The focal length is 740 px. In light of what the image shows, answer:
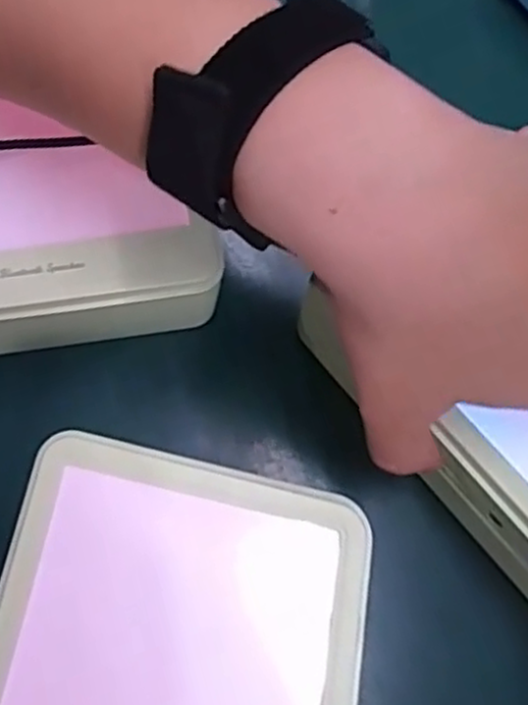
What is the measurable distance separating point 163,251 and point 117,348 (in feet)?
0.20

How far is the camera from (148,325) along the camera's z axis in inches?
11.65

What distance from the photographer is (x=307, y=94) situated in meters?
0.17

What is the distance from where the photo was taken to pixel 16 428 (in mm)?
291

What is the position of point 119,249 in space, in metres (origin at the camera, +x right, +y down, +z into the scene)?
(-0.052, -0.037, 0.255)

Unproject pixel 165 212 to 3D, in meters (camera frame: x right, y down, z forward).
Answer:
(-0.036, -0.051, 0.258)

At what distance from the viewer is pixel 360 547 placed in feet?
0.79

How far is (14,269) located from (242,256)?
0.342 ft

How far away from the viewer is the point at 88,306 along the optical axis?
0.25 m

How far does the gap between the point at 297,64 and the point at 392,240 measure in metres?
0.05

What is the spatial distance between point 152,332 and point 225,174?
0.415 feet

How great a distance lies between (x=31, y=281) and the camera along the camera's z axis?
0.817 ft

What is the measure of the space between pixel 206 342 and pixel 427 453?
9.9cm

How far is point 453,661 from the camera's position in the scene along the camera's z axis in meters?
0.29

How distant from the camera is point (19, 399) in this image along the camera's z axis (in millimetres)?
292

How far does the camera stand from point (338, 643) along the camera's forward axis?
0.23 m

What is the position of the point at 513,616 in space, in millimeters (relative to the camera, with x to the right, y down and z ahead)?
(81, 83, 295)
